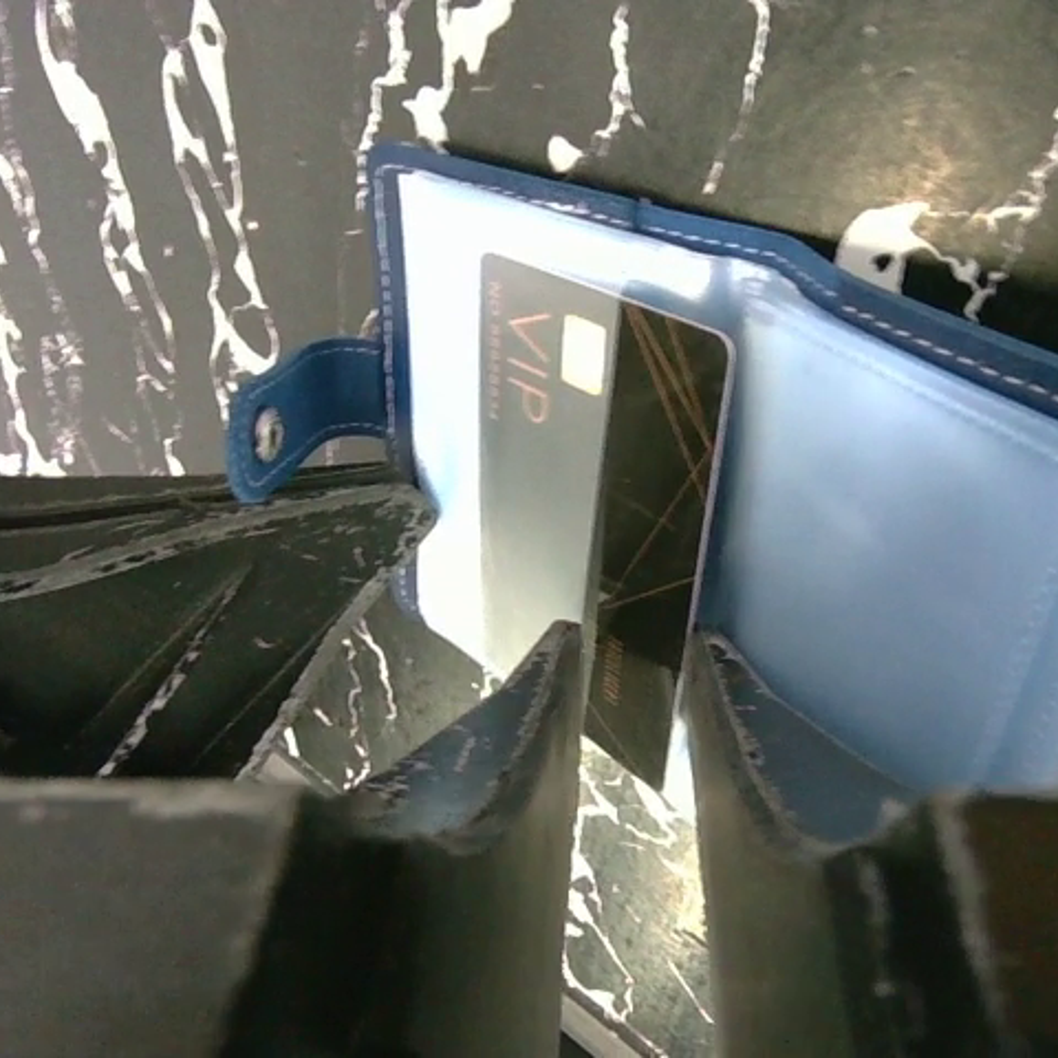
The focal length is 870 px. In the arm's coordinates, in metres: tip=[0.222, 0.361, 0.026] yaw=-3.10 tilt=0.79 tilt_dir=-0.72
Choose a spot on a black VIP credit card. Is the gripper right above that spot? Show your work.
Black VIP credit card: pixel (602, 386)
Going straight down, the gripper lands at: (637, 650)
Offset right in the image ~ -0.002 m
Offset up in the image ~ 0.045 m
Image right, in the arm's axes = (cos(yaw), sin(yaw)) = (cos(-3.10), sin(-3.10)) = (-0.999, -0.042)
Image up, in the arm's axes = (-sin(yaw), cos(yaw)) = (0.042, -0.999)
Move = offset right * image right + offset up * image up = -0.002 * (-0.999, -0.042) + 0.045 * (0.042, -0.999) = (0.004, -0.045) m
Goal = tip + move = (0.222, 0.361) + (0.004, -0.045) = (0.226, 0.316) m
Length of the move = sqrt(0.004**2 + (-0.045)**2) = 0.045 m
Lined up (within 0.02 m)? 0.045 >= 0.02, so no
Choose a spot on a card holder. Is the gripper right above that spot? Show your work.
Card holder: pixel (931, 435)
Going straight down, the gripper lands at: (637, 650)
Offset right in the image ~ 0.051 m
Offset up in the image ~ 0.047 m
Image right, in the arm's axes = (cos(yaw), sin(yaw)) = (cos(-3.10), sin(-3.10)) = (-0.999, -0.042)
Image up, in the arm's axes = (-sin(yaw), cos(yaw)) = (0.042, -0.999)
Move = offset right * image right + offset up * image up = 0.051 * (-0.999, -0.042) + 0.047 * (0.042, -0.999) = (-0.049, -0.049) m
Goal = tip + move = (0.222, 0.361) + (-0.049, -0.049) = (0.173, 0.312) m
Length of the move = sqrt((-0.049)**2 + (-0.049)**2) = 0.069 m
Lined up (within 0.02 m)? 0.069 >= 0.02, so no
